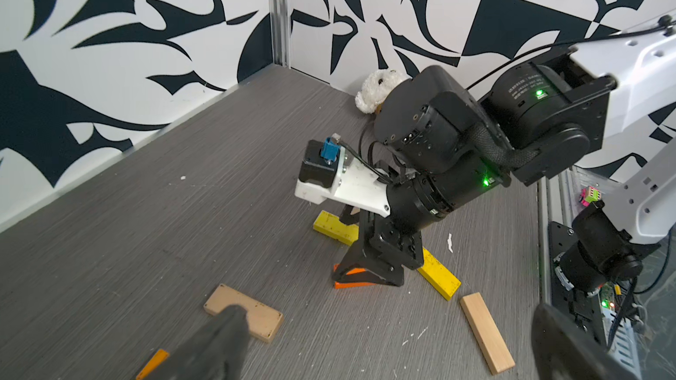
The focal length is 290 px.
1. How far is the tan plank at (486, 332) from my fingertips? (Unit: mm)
about 373 millimeters
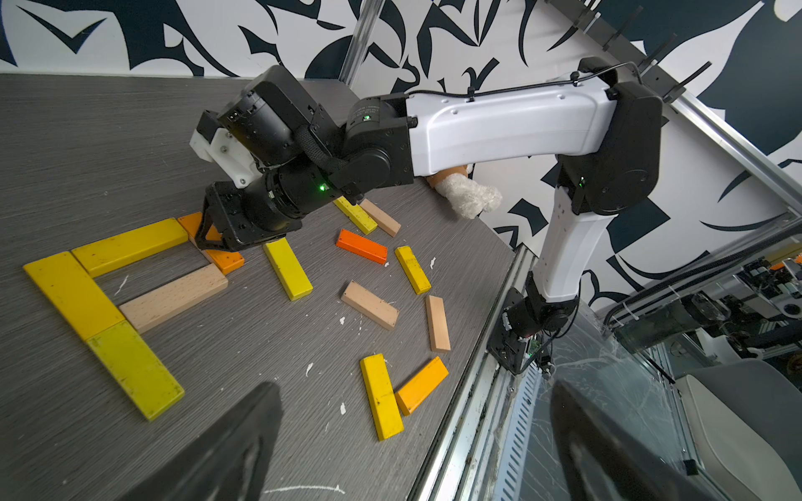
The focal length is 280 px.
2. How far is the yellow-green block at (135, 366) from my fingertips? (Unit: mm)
about 295 millimeters
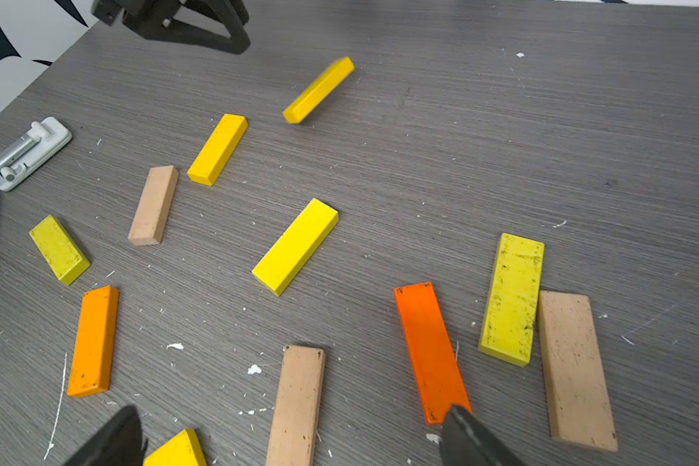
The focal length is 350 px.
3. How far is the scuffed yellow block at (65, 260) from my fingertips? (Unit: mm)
about 373 millimeters
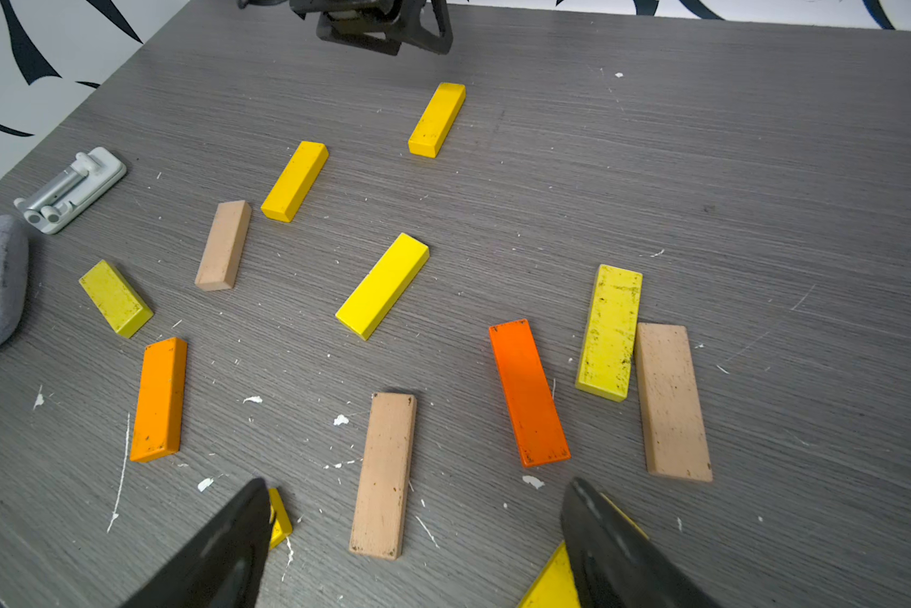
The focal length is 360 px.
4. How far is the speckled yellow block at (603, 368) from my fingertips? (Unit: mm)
about 181 millimeters
